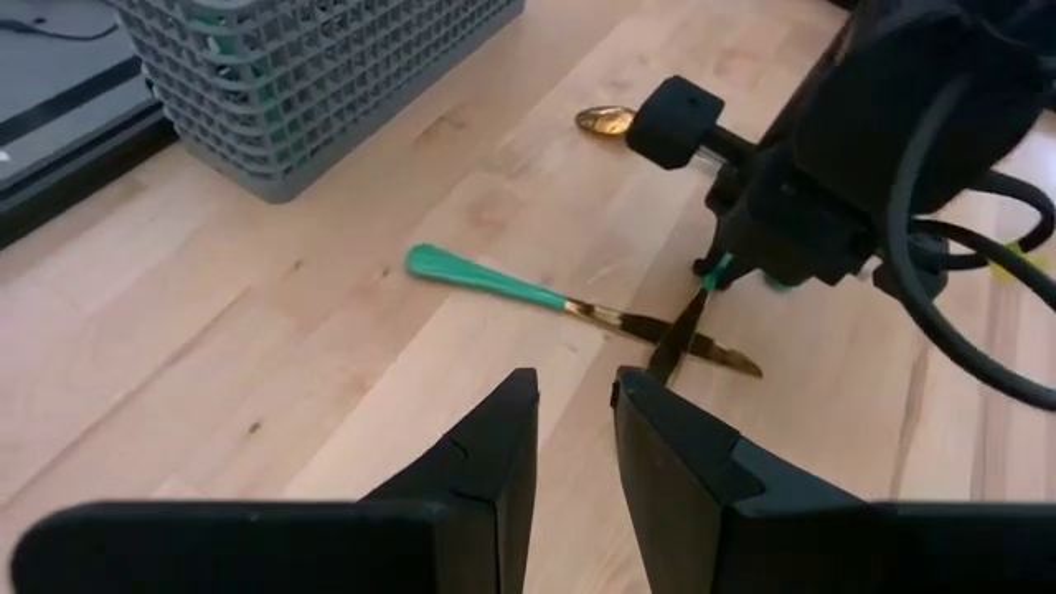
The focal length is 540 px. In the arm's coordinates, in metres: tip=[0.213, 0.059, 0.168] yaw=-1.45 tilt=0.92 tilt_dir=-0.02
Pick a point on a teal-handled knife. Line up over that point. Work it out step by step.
Teal-handled knife: at (434, 264)
Going straight down, the gripper lands at: (487, 531)
Gap right in the image ≈ -0.040 m
Gap up in the image ≈ 0.146 m
Image right, in the arm's axes = (cos(yaw), sin(yaw)) = (cos(-1.45), sin(-1.45)) = (0.121, -0.993)
Image up, in the arm's axes = (-sin(yaw), cos(yaw)) = (0.993, 0.121)
Move = gap right · image right + gap up · image up = -0.040 · (0.121, -0.993) + 0.146 · (0.993, 0.121) = (0.140, 0.057) m
Goal = tip + move = (0.213, 0.059) + (0.140, 0.057) = (0.353, 0.116) m
Length of the move = √(0.140² + 0.057²) = 0.151 m
Lined up to begin with (within 0.02 m)? 0.151 ≥ 0.02, so no
